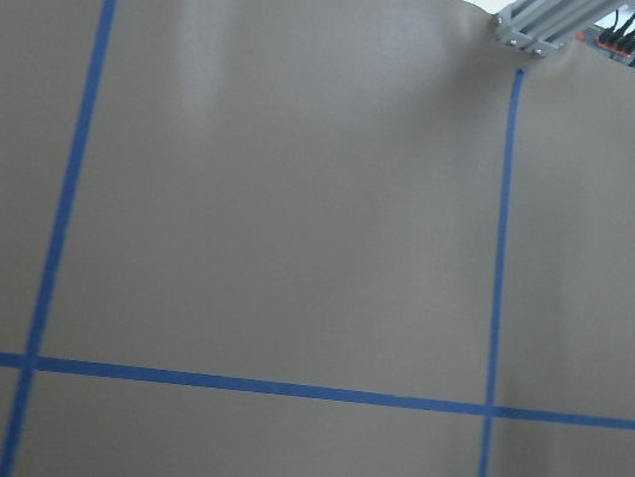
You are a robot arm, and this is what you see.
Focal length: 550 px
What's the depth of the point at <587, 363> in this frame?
57.2 cm
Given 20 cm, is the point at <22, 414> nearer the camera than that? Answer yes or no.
no
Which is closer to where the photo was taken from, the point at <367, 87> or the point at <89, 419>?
the point at <89, 419>
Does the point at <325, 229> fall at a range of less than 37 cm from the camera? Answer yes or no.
no
